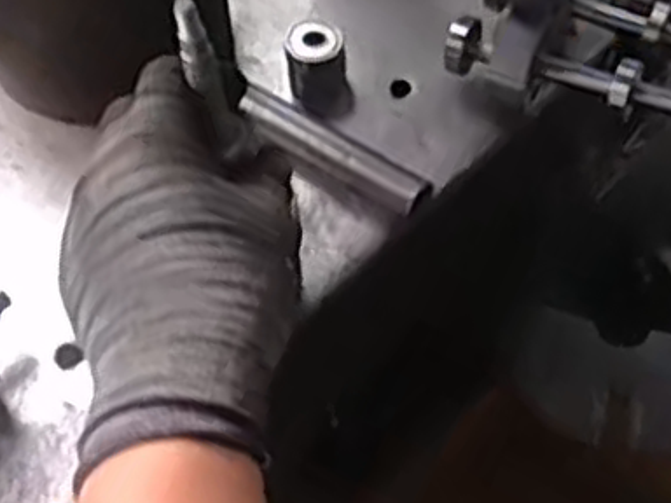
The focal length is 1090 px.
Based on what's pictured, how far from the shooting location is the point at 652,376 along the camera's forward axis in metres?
0.75

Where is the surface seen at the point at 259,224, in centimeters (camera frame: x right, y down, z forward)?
(-2.7, -1.0, 38.5)

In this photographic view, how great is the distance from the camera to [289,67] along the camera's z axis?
578 mm

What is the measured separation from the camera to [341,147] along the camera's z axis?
545 mm

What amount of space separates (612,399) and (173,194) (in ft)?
1.49

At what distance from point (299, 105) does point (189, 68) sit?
6.97 inches

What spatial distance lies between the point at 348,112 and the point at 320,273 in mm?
102

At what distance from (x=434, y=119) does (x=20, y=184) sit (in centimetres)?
21.5

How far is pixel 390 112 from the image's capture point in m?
0.58

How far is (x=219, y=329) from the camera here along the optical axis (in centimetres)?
35.8

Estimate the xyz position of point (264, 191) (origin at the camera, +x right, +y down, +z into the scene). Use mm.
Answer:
(-26, -23, 407)

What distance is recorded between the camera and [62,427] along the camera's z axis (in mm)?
475

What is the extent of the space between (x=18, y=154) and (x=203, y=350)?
257 mm

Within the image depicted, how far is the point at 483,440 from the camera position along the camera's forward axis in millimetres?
849

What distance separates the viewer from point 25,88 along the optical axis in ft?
1.87

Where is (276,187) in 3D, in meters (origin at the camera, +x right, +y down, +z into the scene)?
(-0.022, -0.025, 0.418)

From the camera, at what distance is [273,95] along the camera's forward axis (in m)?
0.57

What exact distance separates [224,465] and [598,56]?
377 millimetres
